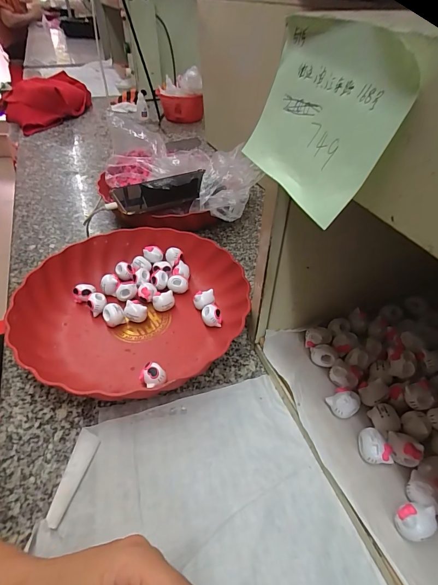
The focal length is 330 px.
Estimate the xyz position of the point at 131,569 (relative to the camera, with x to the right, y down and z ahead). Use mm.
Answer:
(-40, 126, 151)

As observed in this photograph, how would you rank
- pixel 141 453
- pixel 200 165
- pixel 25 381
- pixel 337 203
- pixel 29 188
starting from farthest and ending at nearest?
pixel 29 188 → pixel 200 165 → pixel 25 381 → pixel 141 453 → pixel 337 203

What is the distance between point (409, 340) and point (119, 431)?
0.895 ft

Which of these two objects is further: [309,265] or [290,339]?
[290,339]

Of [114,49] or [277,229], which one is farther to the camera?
[114,49]

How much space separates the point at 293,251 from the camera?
0.27 meters

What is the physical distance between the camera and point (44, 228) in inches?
21.15

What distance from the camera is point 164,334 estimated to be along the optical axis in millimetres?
369

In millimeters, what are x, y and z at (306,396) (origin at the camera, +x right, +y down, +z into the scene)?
(78, 92, 296)

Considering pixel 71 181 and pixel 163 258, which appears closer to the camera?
pixel 163 258

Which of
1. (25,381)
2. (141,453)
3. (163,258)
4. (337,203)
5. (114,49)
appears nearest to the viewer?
(337,203)

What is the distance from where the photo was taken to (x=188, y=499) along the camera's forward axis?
250mm

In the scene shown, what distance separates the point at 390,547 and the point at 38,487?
0.842ft

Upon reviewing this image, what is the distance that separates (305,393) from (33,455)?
237 mm

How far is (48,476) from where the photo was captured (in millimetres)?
264

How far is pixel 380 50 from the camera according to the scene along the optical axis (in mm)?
127

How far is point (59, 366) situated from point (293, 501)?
24.3 centimetres

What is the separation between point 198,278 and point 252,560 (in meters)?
0.29

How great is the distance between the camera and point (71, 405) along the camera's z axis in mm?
308

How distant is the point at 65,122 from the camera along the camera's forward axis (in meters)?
0.95

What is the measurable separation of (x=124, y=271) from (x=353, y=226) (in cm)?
28.3

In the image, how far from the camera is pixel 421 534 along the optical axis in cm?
21.3

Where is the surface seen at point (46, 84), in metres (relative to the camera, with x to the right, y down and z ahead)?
(-0.514, -0.618, 0.989)
